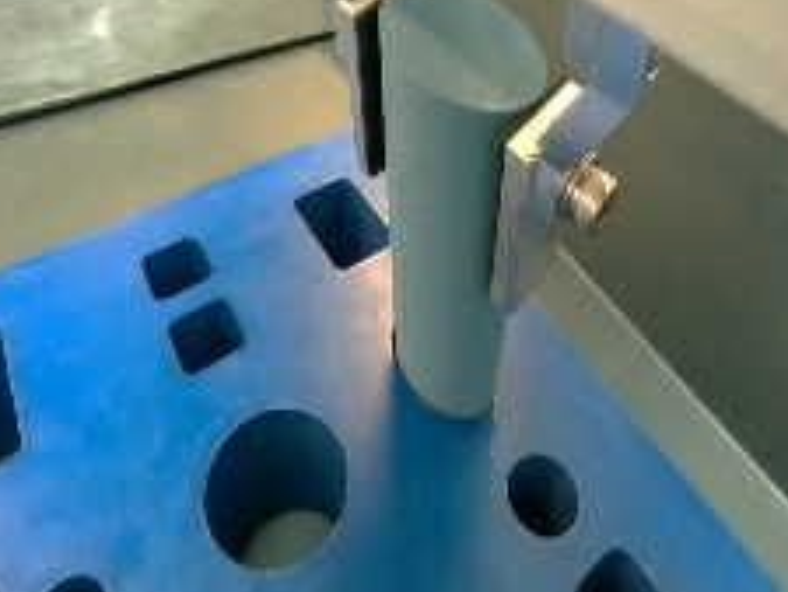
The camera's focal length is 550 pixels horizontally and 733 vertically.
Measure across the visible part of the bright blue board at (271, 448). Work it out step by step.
Actual size ~ 20.2 cm
Edges: (22, 448), (653, 448)
Size in the image = 653 - 22 = 631 px
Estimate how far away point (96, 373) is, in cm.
18.5
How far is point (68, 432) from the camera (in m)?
0.17
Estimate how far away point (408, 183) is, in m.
0.13
